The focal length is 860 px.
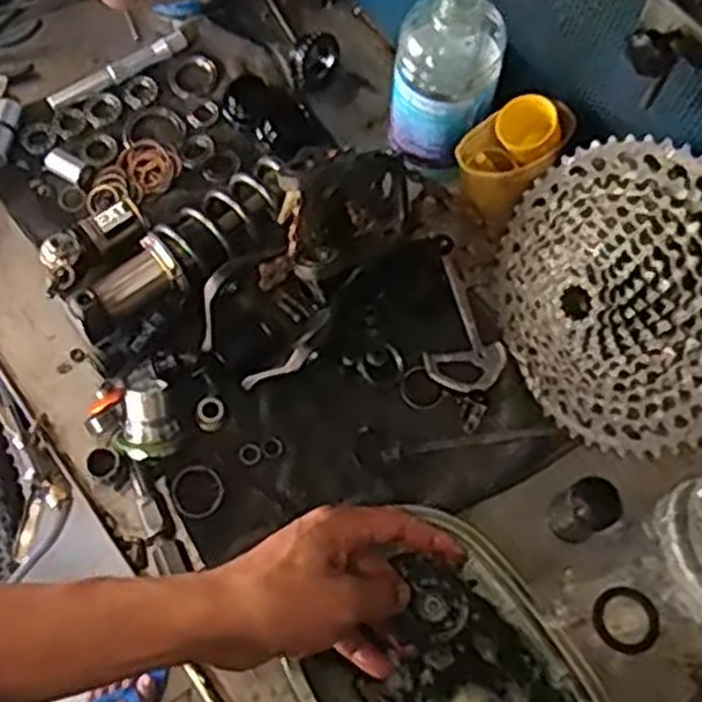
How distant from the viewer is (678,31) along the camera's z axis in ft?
1.473

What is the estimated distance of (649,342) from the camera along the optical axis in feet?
1.745

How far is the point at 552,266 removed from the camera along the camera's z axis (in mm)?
576

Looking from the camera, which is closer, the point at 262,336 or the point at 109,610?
the point at 109,610

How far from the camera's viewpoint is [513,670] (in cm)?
55.5

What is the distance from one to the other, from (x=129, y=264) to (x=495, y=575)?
1.073 ft

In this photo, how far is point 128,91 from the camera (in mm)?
709

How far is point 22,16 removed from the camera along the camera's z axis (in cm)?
73.2

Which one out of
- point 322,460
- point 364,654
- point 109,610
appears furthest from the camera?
point 322,460

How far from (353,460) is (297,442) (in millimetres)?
41

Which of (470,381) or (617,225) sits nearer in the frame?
(617,225)

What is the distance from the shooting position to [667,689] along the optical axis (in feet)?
1.877

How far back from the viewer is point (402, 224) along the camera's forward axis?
61.0 cm

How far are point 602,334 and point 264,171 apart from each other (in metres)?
0.275

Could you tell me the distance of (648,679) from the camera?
1.882ft

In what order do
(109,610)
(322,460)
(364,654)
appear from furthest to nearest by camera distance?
(322,460) → (364,654) → (109,610)

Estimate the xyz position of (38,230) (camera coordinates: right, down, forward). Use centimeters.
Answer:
(-25.1, -9.7, 66.6)

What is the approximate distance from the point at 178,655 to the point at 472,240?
376 millimetres

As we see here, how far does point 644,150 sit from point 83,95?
0.444 metres

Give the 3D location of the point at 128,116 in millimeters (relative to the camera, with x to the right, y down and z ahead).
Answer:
(-188, -199, 705)

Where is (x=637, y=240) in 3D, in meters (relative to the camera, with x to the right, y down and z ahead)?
(0.170, -0.066, 0.530)

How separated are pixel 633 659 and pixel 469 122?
14.84 inches
